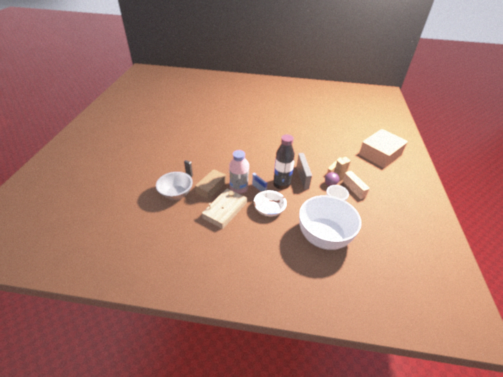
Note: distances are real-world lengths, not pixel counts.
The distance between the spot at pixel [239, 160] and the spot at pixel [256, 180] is 3.6 inches.
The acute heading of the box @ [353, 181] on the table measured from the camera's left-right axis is 65°.
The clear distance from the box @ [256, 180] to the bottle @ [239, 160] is 0.5 inches.
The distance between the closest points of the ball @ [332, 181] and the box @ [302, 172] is 1.7 inches.
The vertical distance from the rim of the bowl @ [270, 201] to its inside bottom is 0.7 inches.
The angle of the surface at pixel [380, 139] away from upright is 90°.
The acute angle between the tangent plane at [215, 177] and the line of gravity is 89°.
